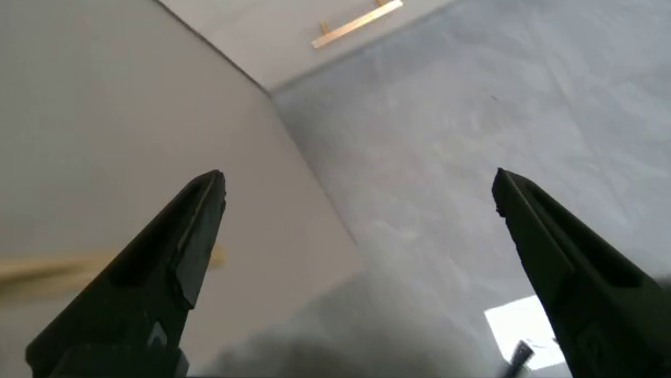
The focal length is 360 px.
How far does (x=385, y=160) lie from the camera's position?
74.1 centimetres

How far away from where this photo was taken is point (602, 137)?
0.644 meters

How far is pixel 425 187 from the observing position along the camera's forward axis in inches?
28.07

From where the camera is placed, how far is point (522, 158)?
2.206 ft

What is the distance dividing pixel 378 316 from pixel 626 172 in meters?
0.526

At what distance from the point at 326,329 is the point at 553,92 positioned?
0.648 metres

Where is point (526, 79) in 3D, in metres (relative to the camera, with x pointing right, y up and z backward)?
(0.370, 0.214, -0.686)

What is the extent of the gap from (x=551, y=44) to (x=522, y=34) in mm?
56

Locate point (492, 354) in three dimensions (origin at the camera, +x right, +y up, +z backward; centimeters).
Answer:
(28.8, -30.5, -65.0)

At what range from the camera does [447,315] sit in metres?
0.677

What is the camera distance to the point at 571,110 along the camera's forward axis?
66.1 cm

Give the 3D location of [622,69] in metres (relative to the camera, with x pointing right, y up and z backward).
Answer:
(0.529, 0.221, -0.649)

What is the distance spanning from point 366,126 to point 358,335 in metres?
0.434

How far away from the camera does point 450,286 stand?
26.79 inches

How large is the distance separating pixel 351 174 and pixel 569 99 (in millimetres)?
441

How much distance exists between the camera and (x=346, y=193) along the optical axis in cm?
75.6

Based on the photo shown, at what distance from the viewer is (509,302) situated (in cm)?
65.2

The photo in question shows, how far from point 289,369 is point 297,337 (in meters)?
0.071
